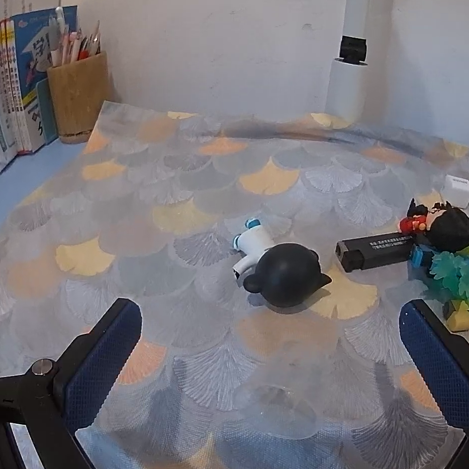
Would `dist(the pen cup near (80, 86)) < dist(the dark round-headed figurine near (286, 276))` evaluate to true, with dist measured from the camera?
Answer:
No.
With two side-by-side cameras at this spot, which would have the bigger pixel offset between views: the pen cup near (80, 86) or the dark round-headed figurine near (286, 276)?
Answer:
The dark round-headed figurine.
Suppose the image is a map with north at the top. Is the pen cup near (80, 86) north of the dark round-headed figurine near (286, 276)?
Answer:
Yes.
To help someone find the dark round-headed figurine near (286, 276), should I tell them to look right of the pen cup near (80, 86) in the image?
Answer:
Yes.
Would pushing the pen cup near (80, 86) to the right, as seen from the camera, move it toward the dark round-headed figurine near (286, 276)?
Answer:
Yes.
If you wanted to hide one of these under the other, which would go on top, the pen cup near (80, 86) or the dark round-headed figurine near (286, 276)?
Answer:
The pen cup.
